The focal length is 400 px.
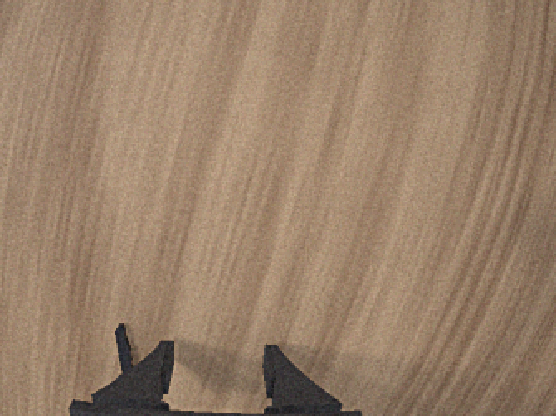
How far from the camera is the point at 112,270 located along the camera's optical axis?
5.94 inches

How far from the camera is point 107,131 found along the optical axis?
0.140 m

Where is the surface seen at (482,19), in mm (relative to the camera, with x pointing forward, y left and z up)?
(145, -91, 81)

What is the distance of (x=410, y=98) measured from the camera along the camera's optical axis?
0.490ft

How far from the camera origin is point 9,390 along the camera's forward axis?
15.8cm

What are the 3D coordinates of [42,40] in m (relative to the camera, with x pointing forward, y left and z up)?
(0.130, 0.091, 0.069)

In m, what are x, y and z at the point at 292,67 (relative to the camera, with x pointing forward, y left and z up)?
(0.143, -0.007, 0.052)

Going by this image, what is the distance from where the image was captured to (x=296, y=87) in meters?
0.144

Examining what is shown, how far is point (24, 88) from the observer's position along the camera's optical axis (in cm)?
13.3

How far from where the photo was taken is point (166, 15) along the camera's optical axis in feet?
0.440

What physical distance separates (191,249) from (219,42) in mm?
80

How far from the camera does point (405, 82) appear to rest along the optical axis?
0.485 ft

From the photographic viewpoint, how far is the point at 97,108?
0.138m
